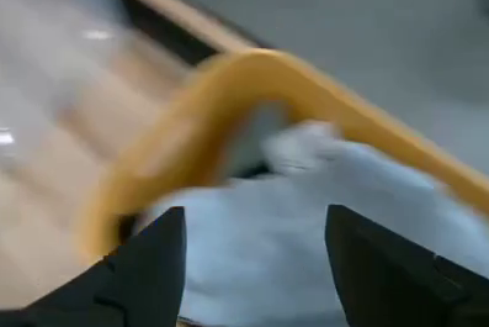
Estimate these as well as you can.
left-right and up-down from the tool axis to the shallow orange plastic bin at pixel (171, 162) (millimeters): left: 40, down: 29
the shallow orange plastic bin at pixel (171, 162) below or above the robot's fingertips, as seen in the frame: above
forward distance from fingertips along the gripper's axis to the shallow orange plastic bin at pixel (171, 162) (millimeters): 113
